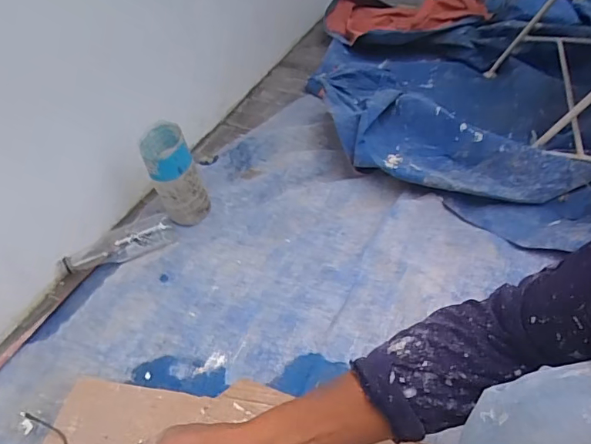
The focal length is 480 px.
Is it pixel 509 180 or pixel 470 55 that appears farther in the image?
pixel 470 55

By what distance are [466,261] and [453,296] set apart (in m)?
0.09

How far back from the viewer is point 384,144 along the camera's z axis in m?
0.92

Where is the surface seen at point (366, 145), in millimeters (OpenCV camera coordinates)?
(134, -141, 882)

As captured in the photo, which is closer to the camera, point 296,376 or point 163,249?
point 296,376

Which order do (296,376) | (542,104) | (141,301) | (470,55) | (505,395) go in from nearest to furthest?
(505,395), (296,376), (141,301), (542,104), (470,55)

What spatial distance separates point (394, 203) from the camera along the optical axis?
0.88 meters

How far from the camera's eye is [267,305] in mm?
765

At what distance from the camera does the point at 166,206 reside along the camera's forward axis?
88.3 centimetres

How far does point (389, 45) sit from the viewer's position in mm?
1259

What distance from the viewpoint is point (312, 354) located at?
695 millimetres

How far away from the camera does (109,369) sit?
28.20 inches

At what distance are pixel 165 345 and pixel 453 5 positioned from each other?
1.10m

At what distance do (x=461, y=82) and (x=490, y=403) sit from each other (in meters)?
1.04

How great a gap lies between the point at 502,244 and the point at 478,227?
51mm

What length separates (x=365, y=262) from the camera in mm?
798

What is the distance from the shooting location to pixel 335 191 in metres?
0.92

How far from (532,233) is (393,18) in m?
0.82

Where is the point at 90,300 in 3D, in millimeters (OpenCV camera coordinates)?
(-328, 128, 800)

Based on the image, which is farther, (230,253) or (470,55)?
(470,55)

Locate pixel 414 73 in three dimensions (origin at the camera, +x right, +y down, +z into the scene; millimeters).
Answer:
(311, -380, 1220)

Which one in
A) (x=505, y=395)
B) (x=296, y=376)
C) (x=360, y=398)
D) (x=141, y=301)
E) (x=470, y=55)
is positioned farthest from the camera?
(x=470, y=55)

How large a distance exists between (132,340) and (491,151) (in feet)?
2.23
